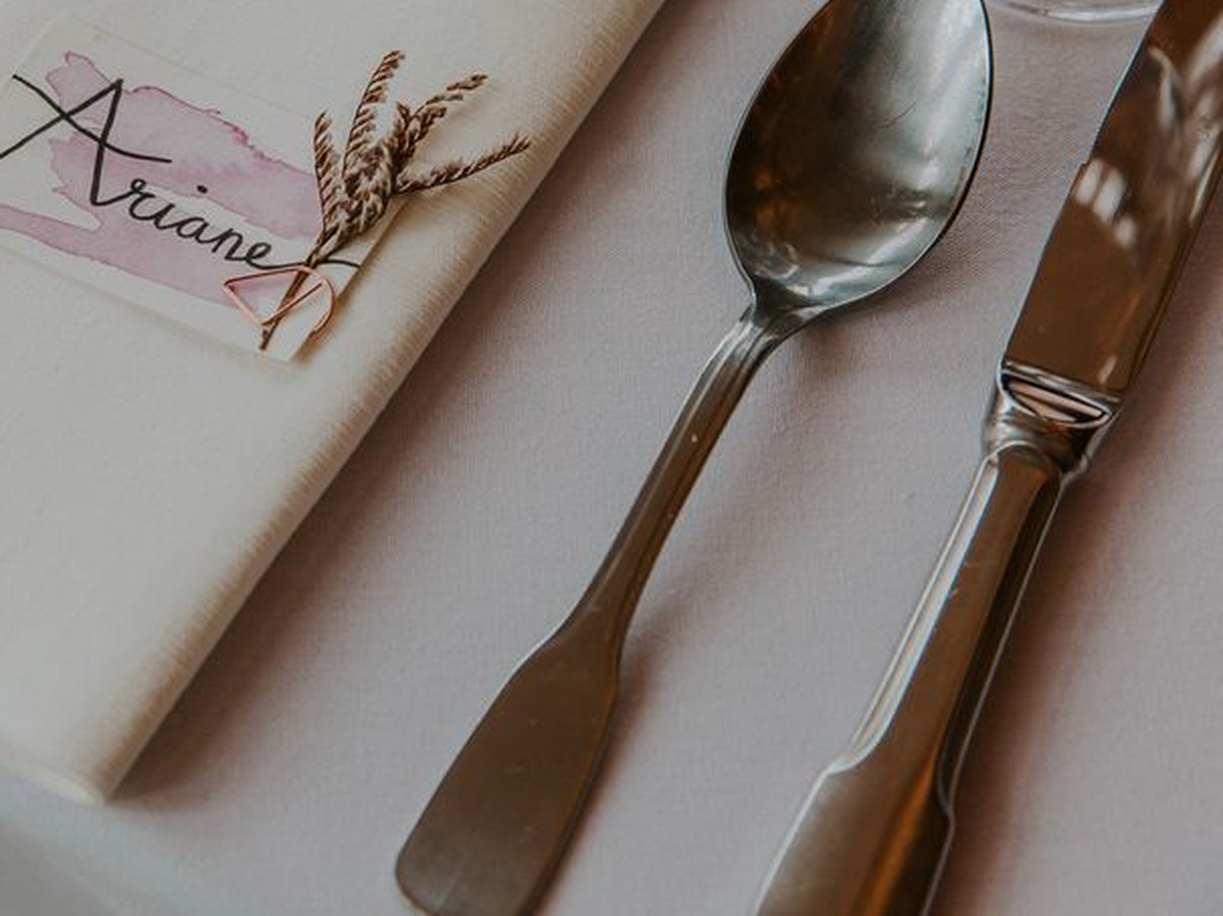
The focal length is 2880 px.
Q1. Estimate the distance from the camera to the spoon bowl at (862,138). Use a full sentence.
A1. Looking through the camera, the spoon bowl at (862,138) is about 51.6 centimeters away.

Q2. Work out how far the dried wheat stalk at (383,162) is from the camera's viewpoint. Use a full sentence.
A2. In camera coordinates, the dried wheat stalk at (383,162) has a depth of 50.9 centimeters.

